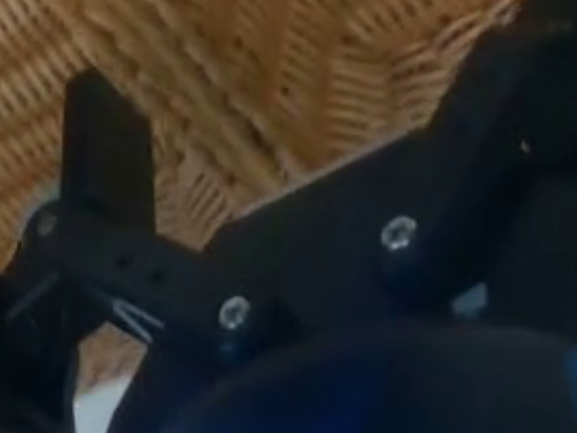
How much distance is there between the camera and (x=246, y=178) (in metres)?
0.380

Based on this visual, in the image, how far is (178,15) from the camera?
0.342 meters

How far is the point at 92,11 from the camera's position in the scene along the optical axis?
0.344 metres

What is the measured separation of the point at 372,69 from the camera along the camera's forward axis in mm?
410

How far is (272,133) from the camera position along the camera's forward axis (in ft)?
1.216

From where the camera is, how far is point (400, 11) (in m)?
0.402

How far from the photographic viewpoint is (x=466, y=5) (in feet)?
1.313

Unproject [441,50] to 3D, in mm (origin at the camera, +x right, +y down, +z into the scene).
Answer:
(47, -52, 407)

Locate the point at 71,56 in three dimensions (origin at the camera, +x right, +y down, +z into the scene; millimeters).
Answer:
(-71, -53, 419)

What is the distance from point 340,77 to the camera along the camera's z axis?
40.7cm

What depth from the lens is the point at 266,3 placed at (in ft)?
1.251
